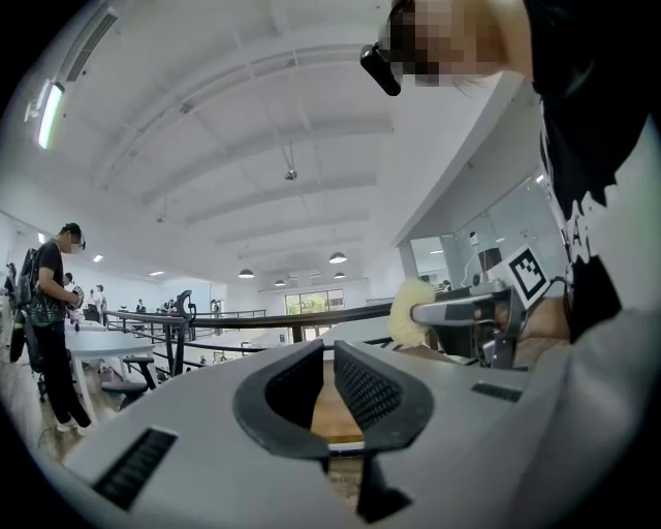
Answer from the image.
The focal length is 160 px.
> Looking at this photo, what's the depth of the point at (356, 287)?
Estimated at 7.21 meters.
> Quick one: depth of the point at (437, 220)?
It's roughly 3.39 meters from the lens.
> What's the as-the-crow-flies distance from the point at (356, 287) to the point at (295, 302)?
It comes to 3.00 meters.
